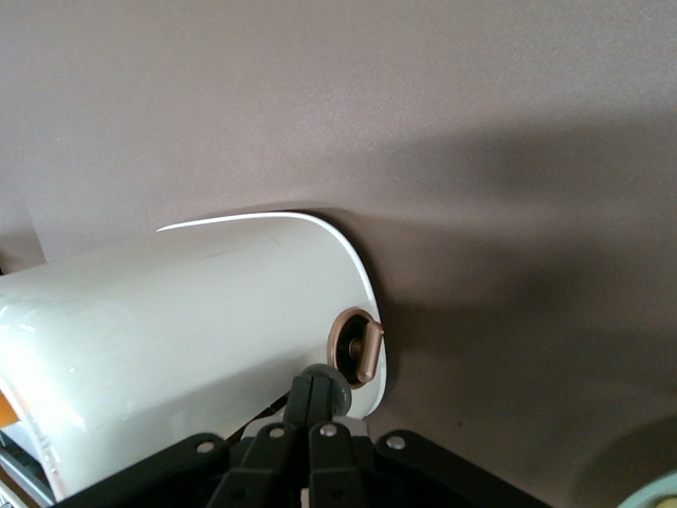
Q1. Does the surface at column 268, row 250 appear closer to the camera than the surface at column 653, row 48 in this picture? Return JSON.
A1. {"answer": false}

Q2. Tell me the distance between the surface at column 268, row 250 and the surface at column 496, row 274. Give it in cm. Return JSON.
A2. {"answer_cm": 10.9}

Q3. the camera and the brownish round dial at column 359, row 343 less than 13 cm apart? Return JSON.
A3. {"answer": false}

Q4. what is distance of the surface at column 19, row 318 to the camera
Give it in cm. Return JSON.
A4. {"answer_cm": 13.8}

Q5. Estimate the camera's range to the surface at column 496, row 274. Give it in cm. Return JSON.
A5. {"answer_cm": 19.3}

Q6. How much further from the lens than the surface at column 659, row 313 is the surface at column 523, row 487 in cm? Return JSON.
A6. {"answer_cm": 5.8}

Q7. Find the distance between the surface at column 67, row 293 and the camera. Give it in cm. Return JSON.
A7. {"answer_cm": 14.6}

